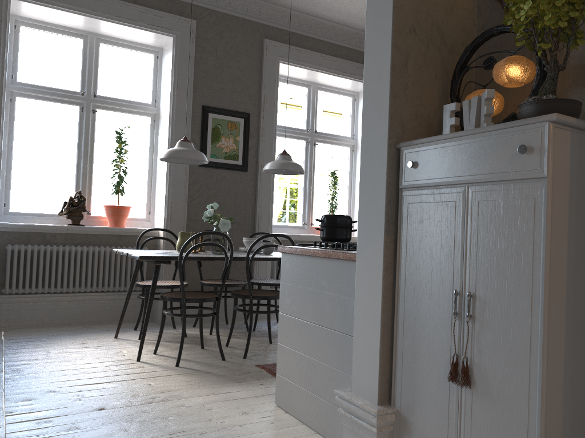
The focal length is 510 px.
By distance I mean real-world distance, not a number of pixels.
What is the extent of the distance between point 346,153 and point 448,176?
9.19 meters

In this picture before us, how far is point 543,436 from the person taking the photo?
4.54 feet

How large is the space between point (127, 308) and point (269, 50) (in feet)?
9.92

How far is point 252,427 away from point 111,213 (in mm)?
3055

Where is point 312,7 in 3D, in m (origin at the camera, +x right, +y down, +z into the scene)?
(-0.02, -2.23, 5.33)

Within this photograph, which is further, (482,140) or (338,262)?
(338,262)

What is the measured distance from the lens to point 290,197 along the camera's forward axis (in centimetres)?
1010

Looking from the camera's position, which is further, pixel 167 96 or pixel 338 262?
pixel 167 96

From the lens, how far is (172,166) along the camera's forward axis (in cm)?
486

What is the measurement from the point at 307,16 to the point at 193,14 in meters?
1.25

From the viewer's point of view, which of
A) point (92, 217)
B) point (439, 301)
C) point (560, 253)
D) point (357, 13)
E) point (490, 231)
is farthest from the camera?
point (357, 13)

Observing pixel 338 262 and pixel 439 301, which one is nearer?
pixel 439 301

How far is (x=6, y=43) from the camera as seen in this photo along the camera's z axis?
4.16 meters

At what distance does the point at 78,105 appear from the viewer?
4813 millimetres

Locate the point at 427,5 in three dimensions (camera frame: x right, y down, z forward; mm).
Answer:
(455, -864, 2043)

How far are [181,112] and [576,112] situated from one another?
4.02 meters

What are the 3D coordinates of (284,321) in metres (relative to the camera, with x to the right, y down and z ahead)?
(-0.16, 0.54, 2.67)

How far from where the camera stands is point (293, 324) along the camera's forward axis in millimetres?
2583

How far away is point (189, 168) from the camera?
4976 millimetres

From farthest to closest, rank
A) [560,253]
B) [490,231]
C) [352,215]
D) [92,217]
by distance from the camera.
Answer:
[352,215], [92,217], [490,231], [560,253]

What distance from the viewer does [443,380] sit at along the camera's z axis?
170 centimetres

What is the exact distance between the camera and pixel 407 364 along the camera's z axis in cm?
185

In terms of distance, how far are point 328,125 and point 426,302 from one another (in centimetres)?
907
